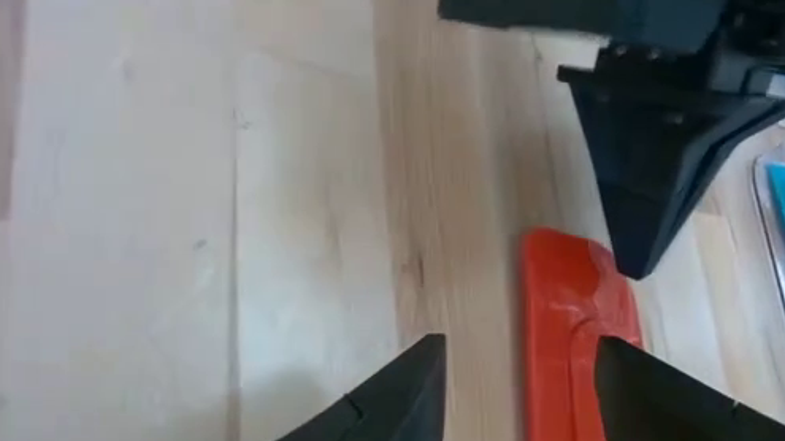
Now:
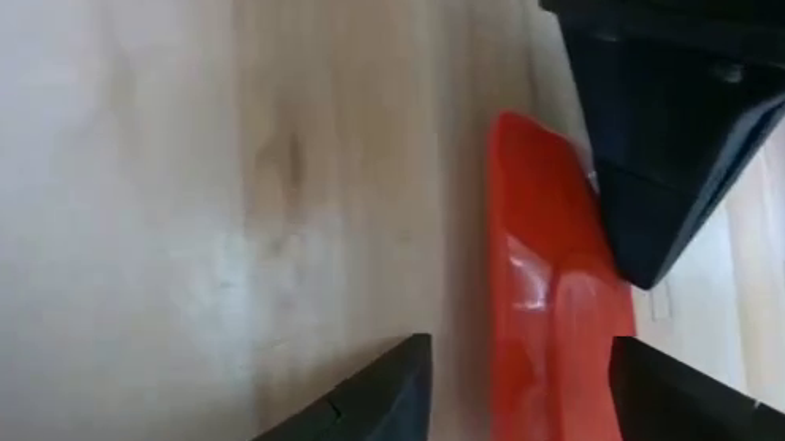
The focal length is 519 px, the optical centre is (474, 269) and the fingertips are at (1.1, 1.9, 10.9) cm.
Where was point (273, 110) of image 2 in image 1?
[408, 240]
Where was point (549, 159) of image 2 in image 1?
[574, 253]
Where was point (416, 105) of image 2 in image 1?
[485, 226]
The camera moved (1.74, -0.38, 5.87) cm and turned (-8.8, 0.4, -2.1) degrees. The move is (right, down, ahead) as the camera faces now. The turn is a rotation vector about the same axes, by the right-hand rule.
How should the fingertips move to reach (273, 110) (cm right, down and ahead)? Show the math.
Same point in image 1: (408, 240)
Lens distortion: small
Corrected for the turn = (408, 240) rotated by (8.8, -0.4, 2.1) degrees = (405, 156)
Parallax in x = 405 - 273 = 132 px
Pixels from centre = 405 - 474 = -69 px
Depth = (focal length * move right - pixels from centre * move ahead) / parallax = (519 * 1.74 - (-69) * 5.87) / 132 = (903.06 - (-405.03)) / 132 = 1308.09 / 132 = 9.9 cm
Right of the camera = (x - centre x) * depth / focal length = (273 - 474) * 9.9 / 519 = -3.8 cm
Down from the camera = (y - centre y) * depth / focal length = (110 - 269) * 9.9 / 519 = -3.0 cm
Offset = (right, down, depth) - fingertips = (-3.8, -3.0, 9.9) - (1.1, 1.9, 10.9) = (-4.9, -4.9, -1.0) cm
Between the fingers? no
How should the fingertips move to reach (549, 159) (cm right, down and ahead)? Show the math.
Same point in image 1: (574, 253)
Lens distortion: small
Corrected for the turn = (574, 253) rotated by (8.8, -0.4, 2.1) degrees = (574, 176)
Parallax in x = 574 - 549 = 25 px
Pixels from centre = 574 - 474 = 100 px
Depth = (focal length * move right - pixels from centre * move ahead) / parallax = (519 * 1.74 - 100 * 5.87) / 25 = (903.06 - 587) / 25 = 316.06 / 25 = 12.6 cm
Right of the camera = (x - centre x) * depth / focal length = (549 - 474) * 12.6 / 519 = 1.8 cm
Down from the camera = (y - centre y) * depth / focal length = (159 - 269) * 12.6 / 519 = -2.7 cm
Offset = (right, down, depth) - fingertips = (1.8, -2.7, 12.6) - (1.1, 1.9, 10.9) = (0.7, -4.6, 1.7) cm
Between the fingers? no
